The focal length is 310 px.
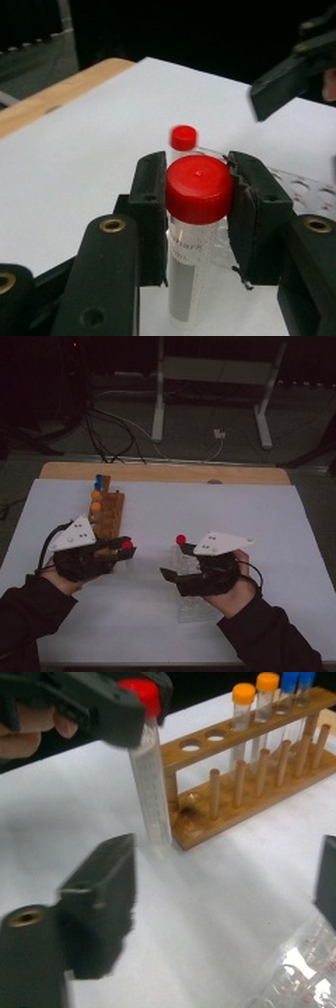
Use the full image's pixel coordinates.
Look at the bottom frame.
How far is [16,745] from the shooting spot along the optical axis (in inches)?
7.92

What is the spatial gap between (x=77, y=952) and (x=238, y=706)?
0.27 meters

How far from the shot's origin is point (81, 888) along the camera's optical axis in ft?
0.24

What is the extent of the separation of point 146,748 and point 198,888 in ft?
0.54

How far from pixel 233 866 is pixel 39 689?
0.727 feet

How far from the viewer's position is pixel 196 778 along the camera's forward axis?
1.290 feet

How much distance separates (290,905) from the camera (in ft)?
0.85

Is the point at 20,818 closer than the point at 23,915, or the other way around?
the point at 23,915

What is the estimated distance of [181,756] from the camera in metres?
0.28

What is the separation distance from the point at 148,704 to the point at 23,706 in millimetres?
87

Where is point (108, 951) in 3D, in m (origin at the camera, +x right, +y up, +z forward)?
(-0.015, -0.028, 0.078)

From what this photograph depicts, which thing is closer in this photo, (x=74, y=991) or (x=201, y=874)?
(x=74, y=991)

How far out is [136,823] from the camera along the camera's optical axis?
351 millimetres

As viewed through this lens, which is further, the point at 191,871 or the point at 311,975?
the point at 191,871

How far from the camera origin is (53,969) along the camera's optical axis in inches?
2.19

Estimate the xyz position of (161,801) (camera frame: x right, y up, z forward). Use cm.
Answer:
(-0.3, 2.2, 17.6)

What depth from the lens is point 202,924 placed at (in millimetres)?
259
